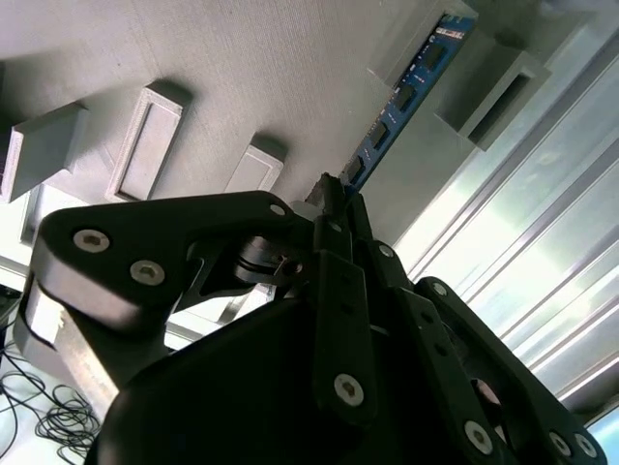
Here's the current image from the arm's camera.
How far is the spot at pixel (367, 195) beyond the raised slot holder @ (503, 92) as seen from the camera (mm)? Leave out the unit.
42
Distance from camera: which is greater, the spot at pixel (402, 152) or the spot at pixel (37, 136)?
spot at pixel (402, 152)
Which is closer to where the photo was taken from, the grey fixture plate @ (243, 78) or the spot at pixel (204, 196)?
spot at pixel (204, 196)
How far is the spot at pixel (37, 136) located from the raised slot holder @ (503, 92) (mm)? Leave out the unit.
176
What's the depth to the spot at pixel (360, 204) (mm)? Leave out the unit.
149
